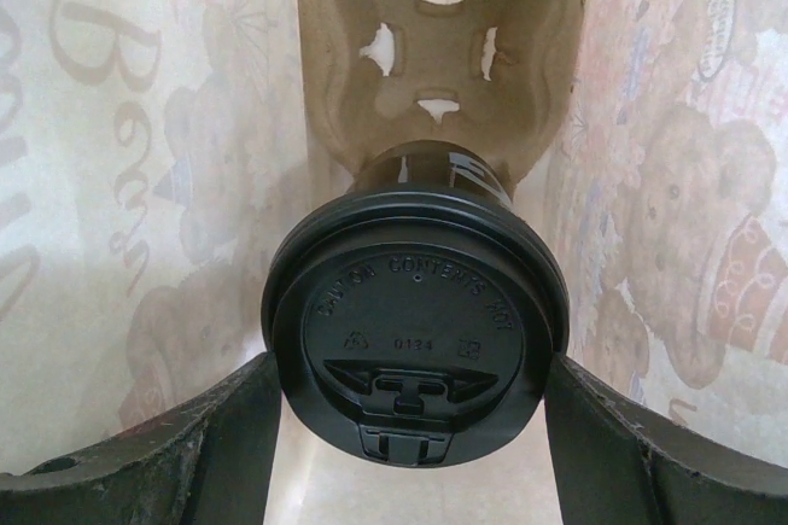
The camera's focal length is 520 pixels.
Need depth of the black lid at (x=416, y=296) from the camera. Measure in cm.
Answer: 13.1 centimeters
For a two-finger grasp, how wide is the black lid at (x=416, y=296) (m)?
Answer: 0.080 meters
